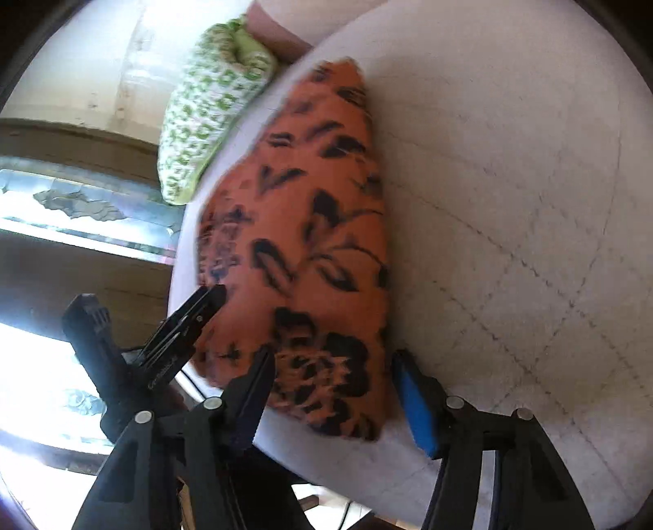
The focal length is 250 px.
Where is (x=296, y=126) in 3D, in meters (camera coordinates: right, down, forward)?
(-0.026, -0.121, 0.161)

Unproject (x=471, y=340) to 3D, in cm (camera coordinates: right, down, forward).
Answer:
(6.8, 2.6, 10.4)

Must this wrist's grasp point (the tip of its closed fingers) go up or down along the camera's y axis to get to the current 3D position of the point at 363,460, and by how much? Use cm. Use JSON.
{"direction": "down", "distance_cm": 7.5}

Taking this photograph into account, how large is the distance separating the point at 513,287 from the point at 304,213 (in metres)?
0.116

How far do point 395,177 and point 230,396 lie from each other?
15.8cm

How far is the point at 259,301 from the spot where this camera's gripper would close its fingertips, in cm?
5.5

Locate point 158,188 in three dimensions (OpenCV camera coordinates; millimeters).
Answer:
(-705, -401, 795)

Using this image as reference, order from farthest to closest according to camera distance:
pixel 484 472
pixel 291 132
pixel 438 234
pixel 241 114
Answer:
pixel 241 114 → pixel 291 132 → pixel 438 234 → pixel 484 472

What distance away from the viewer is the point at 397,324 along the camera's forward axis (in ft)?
0.450

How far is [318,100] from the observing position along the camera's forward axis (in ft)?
0.504

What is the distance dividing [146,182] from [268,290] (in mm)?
1028

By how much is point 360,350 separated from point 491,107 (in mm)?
170

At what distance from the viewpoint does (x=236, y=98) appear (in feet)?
1.366

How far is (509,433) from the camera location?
0.177 feet

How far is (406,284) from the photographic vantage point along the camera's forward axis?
138 millimetres

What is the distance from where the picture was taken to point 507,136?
9.7 centimetres

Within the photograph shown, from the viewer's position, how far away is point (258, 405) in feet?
0.285

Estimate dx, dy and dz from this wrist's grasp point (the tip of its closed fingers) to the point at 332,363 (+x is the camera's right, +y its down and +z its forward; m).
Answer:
(0.000, 0.003, -0.007)

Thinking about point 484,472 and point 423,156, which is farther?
point 423,156

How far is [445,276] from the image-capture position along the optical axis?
0.396ft

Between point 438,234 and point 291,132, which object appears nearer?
point 438,234

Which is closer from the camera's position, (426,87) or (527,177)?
(527,177)

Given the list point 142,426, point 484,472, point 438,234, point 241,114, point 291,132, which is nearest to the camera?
point 142,426

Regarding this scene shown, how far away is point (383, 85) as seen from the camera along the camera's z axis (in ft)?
0.588

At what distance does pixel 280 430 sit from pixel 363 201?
0.665ft

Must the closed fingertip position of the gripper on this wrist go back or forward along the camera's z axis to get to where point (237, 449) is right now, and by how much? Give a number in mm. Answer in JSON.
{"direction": "back", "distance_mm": 69}

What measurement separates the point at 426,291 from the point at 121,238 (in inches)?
44.47
